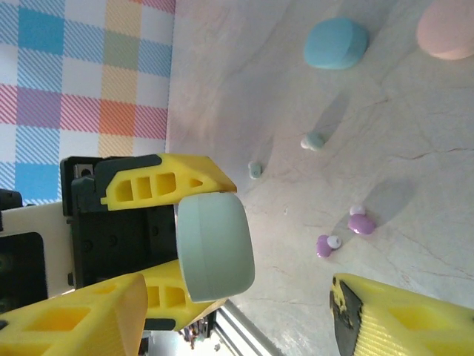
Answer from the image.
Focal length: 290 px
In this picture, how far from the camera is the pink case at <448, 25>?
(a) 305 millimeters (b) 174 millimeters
(b)
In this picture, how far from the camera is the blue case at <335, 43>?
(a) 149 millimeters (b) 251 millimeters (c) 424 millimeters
(b)
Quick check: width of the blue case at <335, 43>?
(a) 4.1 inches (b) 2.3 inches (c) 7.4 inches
(b)
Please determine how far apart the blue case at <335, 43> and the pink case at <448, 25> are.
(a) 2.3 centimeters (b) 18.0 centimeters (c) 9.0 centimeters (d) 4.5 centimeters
(c)
